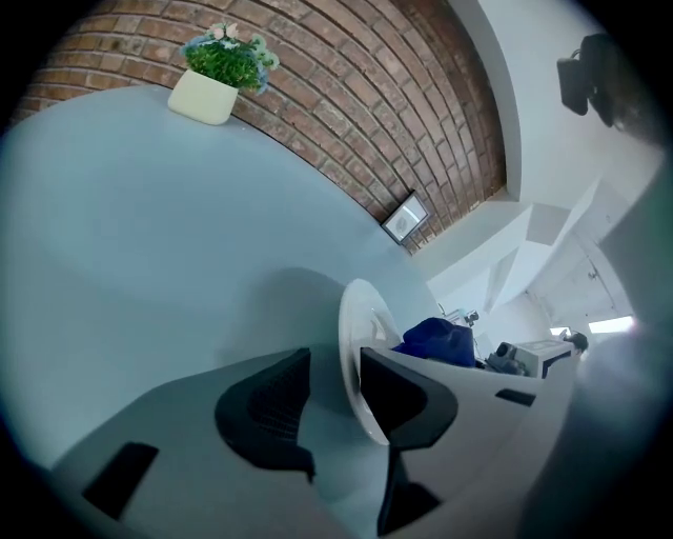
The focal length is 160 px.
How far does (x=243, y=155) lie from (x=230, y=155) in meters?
0.031

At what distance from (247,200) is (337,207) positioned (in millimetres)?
240

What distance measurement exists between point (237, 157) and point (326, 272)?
0.227 meters

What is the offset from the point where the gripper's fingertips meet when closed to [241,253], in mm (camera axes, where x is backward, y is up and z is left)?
(-13, 70, 89)

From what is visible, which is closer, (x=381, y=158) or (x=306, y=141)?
(x=306, y=141)

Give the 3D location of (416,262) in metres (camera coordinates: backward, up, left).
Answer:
(-0.847, 0.058, -0.454)

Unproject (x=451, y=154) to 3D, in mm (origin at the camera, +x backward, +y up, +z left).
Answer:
(-443, 452, -436)

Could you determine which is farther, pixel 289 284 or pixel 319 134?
pixel 319 134

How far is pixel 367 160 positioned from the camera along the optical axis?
1.472 feet

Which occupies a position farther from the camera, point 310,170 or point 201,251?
point 310,170

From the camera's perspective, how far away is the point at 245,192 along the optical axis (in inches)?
6.55

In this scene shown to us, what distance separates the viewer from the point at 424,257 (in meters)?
0.823

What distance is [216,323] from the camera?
0.082 meters

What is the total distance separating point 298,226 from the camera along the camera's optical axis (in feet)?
0.676

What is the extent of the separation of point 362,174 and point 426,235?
1.689ft

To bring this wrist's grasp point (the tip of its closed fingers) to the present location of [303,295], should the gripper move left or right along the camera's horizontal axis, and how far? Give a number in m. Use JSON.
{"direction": "left", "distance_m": 0.040}

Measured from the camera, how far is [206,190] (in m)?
0.124

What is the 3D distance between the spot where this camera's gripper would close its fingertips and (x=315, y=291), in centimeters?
7.0

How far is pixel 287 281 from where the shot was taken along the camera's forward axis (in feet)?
0.470

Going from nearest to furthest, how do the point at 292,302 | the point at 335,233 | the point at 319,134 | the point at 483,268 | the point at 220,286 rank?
the point at 220,286, the point at 292,302, the point at 335,233, the point at 319,134, the point at 483,268

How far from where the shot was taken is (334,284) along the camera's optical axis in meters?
0.193

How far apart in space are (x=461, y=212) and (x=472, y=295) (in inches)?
69.65

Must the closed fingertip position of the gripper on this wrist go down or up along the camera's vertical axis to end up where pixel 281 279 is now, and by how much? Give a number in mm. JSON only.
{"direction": "up", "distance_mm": 47}

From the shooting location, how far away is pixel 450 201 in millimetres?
624

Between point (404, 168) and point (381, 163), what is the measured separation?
0.312ft

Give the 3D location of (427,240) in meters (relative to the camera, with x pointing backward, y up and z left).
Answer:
(-0.819, 0.183, -0.511)

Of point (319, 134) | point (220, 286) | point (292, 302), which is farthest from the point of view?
point (319, 134)
